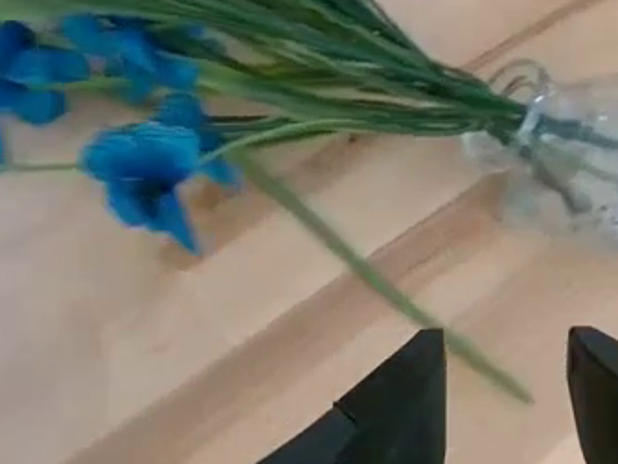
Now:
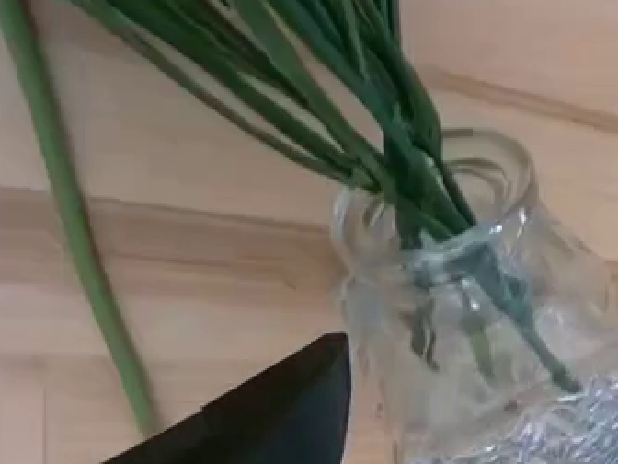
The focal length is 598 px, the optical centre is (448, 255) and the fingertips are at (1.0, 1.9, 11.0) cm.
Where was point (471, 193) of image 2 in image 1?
[520, 96]
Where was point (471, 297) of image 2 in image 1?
[554, 143]
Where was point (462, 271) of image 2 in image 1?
[539, 134]
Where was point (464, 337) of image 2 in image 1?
[578, 169]
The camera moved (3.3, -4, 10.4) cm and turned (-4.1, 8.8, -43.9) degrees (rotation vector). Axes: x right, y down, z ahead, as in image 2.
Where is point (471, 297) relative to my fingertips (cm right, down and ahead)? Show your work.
Same point in image 1: (554, 143)
Lens distortion: small
Corrected for the turn = (554, 143) rotated by (4.1, -8.8, 43.9) degrees = (533, 176)
Parallax in y = 176 − 297 = -121 px
Pixels from centre = 176 − 255 = -79 px
Depth = (focal length × move down − pixels from centre × move ahead) ÷ parallax = (598 × (-4) − (-79) × 10.4) ÷ (-121) = (-2392 − (-821.6)) ÷ (-121) = -1570.4 ÷ (-121) = 13.0 cm
Right of the camera = (x − centre x) × depth ÷ focal length = (471 − 448) × 13.0 ÷ 598 = 0.5 cm
Down from the camera = (y − centre y) × depth ÷ focal length = (297 − 255) × 13.0 ÷ 598 = 0.9 cm
Offset = (right, down, depth) − fingertips = (0.5, 0.9, 13.0) − (1.0, 1.9, 11.0) = (-0.5, -1.0, 2.0) cm
Would closing now pinch that exact spot? no
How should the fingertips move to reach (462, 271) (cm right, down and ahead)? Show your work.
Same point in image 1: (539, 134)
Lens distortion: small
Corrected for the turn = (539, 134) rotated by (4.1, -8.8, 43.9) degrees = (529, 159)
Parallax in y = 159 − 271 = -112 px
Pixels from centre = 159 − 255 = -96 px
Depth = (focal length × move down − pixels from centre × move ahead) ÷ parallax = (598 × (-4) − (-96) × 10.4) ÷ (-112) = (-2392 − (-998.4)) ÷ (-112) = -1393.6 ÷ (-112) = 12.4 cm
Right of the camera = (x − centre x) × depth ÷ focal length = (462 − 448) × 12.4 ÷ 598 = 0.3 cm
Down from the camera = (y − centre y) × depth ÷ focal length = (271 − 255) × 12.4 ÷ 598 = 0.3 cm
Offset = (right, down, depth) − fingertips = (0.3, 0.3, 12.4) − (1.0, 1.9, 11.0) = (-0.7, -1.6, 1.4) cm
Would closing now pinch that exact spot? no
